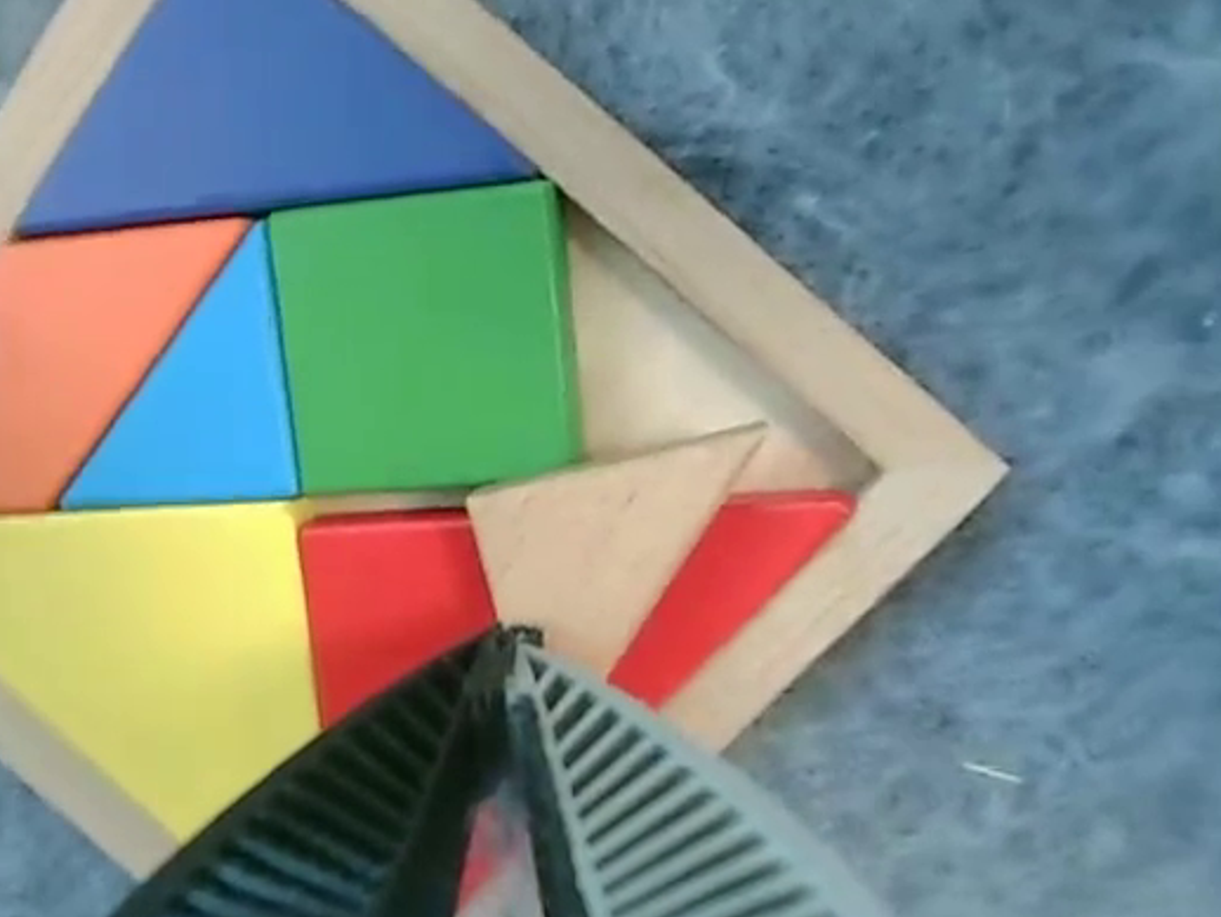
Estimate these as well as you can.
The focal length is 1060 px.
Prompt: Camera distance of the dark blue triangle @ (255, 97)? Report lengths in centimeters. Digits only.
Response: 12.7

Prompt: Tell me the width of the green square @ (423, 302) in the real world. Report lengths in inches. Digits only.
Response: 1.4

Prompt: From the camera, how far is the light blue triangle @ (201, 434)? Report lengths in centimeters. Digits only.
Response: 13.5

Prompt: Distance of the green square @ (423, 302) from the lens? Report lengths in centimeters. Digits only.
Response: 12.7

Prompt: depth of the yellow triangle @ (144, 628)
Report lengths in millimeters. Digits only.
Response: 144

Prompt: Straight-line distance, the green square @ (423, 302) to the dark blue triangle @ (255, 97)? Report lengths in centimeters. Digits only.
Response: 3.1

